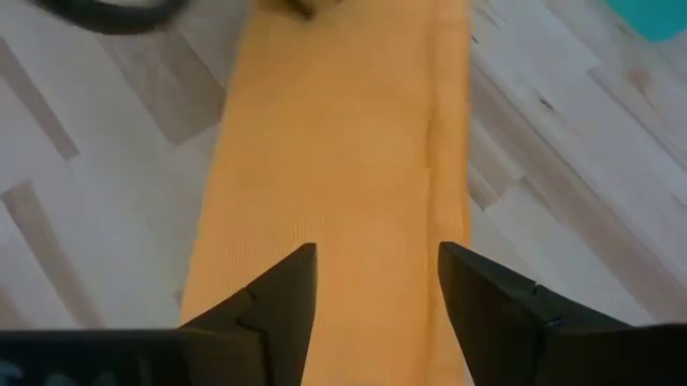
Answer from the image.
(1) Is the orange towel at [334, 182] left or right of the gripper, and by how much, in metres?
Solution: left by 0.016 m
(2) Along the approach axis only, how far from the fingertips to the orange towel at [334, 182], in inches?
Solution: 4.2 in
